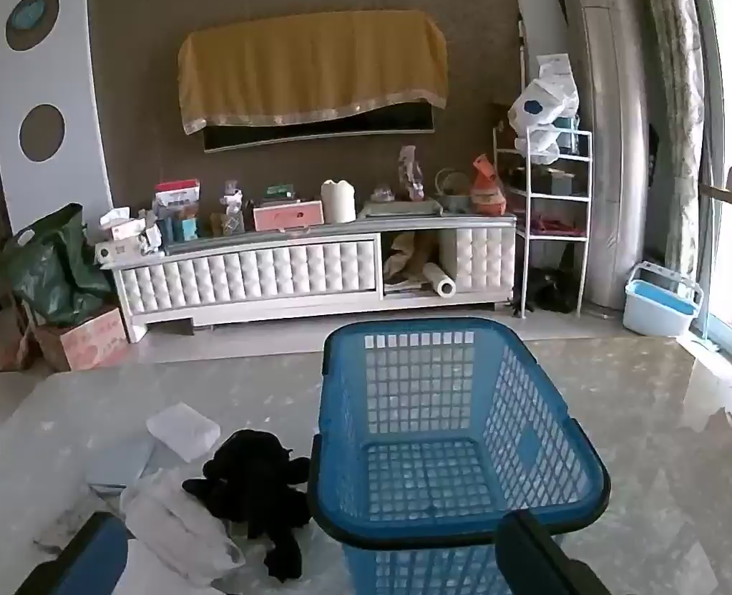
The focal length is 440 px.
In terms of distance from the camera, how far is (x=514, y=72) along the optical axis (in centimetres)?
184.9

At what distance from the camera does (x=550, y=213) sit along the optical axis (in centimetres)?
185.9

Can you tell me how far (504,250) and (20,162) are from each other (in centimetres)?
247.3

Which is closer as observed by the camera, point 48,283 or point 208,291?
point 48,283

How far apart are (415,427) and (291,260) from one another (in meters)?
1.400

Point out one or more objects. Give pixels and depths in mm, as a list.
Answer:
- plush toy [257, 487]: 382 mm
- white cloths [169, 579]: 306 mm
- basket [454, 401]: 459 mm

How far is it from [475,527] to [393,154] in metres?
1.913

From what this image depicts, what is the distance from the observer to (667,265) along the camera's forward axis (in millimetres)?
1759

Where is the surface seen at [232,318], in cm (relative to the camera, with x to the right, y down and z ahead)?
(-57.6, 8.4, 184.3)

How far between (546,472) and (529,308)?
1.699m

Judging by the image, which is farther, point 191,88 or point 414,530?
point 191,88

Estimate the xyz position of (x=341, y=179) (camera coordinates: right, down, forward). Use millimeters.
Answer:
(-100, -546, 1973)

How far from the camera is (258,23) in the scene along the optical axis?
5.472 feet

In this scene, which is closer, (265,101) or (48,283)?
(48,283)

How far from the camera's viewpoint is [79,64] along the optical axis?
1.645 m

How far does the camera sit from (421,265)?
6.764 ft

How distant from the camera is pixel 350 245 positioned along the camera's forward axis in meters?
1.790

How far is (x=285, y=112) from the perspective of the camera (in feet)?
5.968
